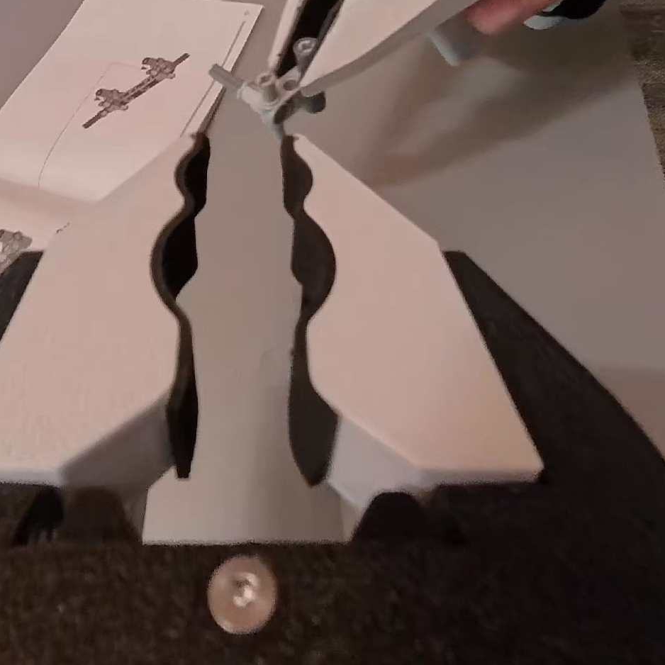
Give me the range from the camera to point (37, 105). [inches] 9.6 inches
Quick one: point (191, 372) or point (215, 639), which is farther out from the camera? point (191, 372)
Report the depth value at point (577, 86). [inches] 9.8 inches
When you look at this photo, can you tell me which of the two, point (27, 196) or point (642, 590), is positioned farther away from the camera that took it? point (27, 196)
What's the z-distance of point (55, 287) from the camera (inches)? 3.3 inches
